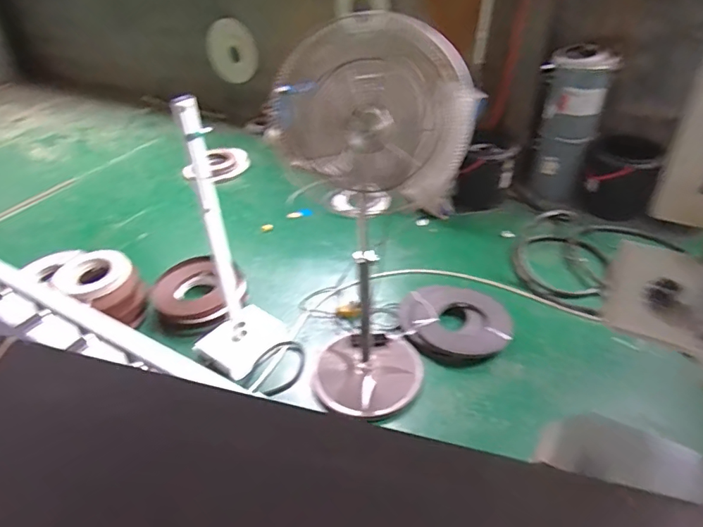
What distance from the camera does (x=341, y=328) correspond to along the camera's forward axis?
6.851ft

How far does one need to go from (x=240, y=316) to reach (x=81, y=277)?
66.6 centimetres

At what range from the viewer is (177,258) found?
257.7cm

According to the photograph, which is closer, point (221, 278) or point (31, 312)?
point (31, 312)

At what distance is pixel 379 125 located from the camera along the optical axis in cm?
117.8

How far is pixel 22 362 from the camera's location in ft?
1.895

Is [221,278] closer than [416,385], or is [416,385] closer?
[416,385]

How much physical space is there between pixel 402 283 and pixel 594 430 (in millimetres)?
1371

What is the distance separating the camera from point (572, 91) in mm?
2540

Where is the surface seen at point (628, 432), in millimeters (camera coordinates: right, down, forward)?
(468, 285, 831)

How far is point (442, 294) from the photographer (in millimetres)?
2186

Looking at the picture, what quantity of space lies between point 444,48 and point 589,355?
4.370 feet

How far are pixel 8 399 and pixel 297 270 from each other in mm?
1981

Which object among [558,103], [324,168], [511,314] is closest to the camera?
[511,314]

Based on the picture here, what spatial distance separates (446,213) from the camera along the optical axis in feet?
9.016

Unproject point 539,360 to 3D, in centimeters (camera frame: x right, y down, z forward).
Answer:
(74.9, 38.6, 196.3)

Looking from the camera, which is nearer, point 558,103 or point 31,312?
point 31,312

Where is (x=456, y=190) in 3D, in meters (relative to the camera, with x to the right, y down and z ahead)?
(0.595, -0.412, 2.780)

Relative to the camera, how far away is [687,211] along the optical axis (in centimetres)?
72.9

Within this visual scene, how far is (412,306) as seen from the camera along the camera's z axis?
2.183 metres

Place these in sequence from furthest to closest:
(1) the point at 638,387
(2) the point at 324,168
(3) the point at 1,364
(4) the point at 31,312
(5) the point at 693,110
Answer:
(2) the point at 324,168 > (1) the point at 638,387 > (4) the point at 31,312 > (5) the point at 693,110 > (3) the point at 1,364

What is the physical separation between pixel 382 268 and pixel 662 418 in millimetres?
1212

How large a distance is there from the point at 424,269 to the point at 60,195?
1905 mm
